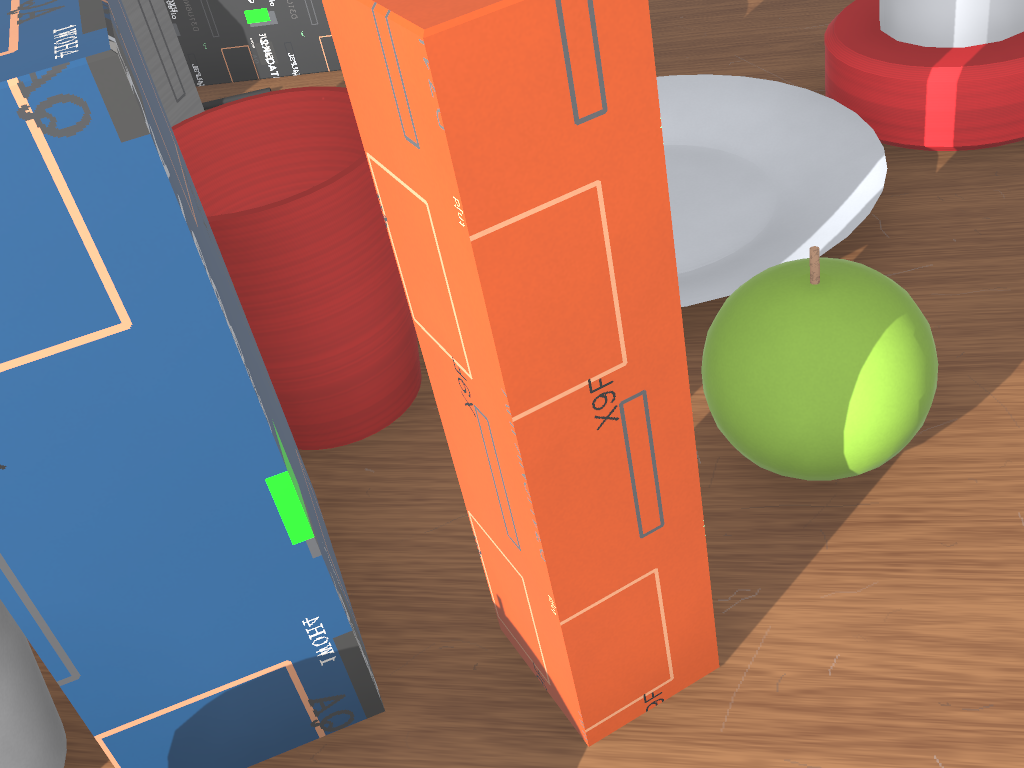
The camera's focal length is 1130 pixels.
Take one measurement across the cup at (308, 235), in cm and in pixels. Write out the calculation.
Physical size ~ 11.6 cm
Edge pixels: (254, 95), (383, 428)
Size in the image = sqrt((383 - 254)**2 + (428 - 95)**2) = 357 px
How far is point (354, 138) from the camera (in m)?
0.364
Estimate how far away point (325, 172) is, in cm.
37.8
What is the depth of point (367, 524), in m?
0.337
